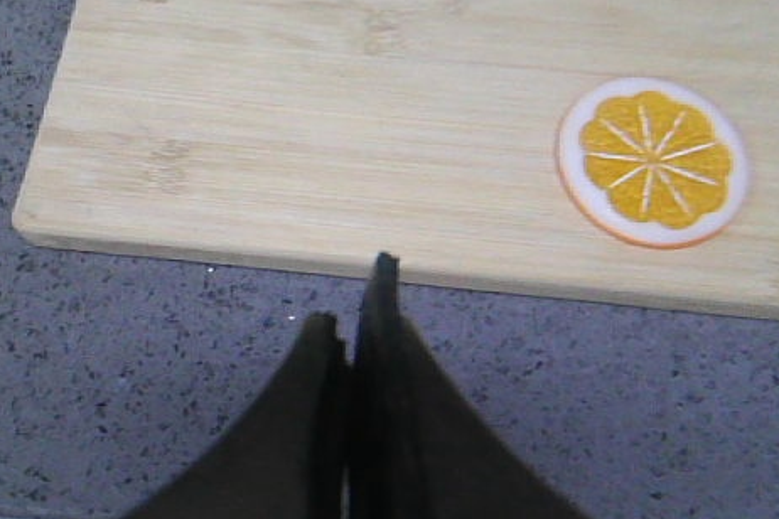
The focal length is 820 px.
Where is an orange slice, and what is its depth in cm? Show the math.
Location: (655, 167)
Endpoints: (572, 109), (732, 216)
Size in the image = √((732 − 572)² + (216 − 109)²) = 192 px
True size ≈ 5.7 cm
Distance = focal length × true size / size in the image = 820 × 5.7 / 192 = 24.3 cm
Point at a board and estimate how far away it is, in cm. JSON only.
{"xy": [339, 31], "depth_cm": 28.3}
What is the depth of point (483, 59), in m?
0.28
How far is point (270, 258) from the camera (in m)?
0.25
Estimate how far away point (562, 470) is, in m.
0.24
